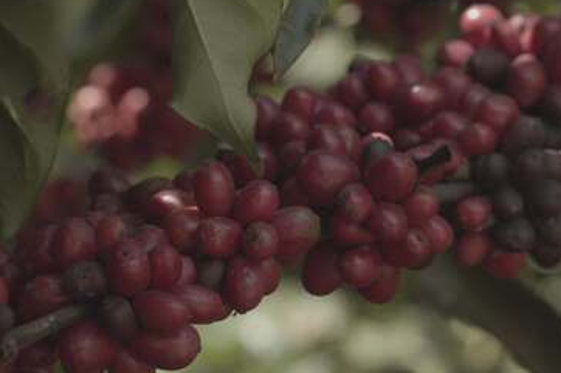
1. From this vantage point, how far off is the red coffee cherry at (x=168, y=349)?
About 17.4 inches
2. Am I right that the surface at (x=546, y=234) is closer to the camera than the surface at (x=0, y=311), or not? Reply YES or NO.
NO
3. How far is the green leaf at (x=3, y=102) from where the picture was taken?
About 18.9 inches
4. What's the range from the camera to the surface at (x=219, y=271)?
About 17.9 inches
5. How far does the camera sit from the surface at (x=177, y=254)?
About 17.6 inches
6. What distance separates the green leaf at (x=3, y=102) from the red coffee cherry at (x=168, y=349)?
About 3.0 inches
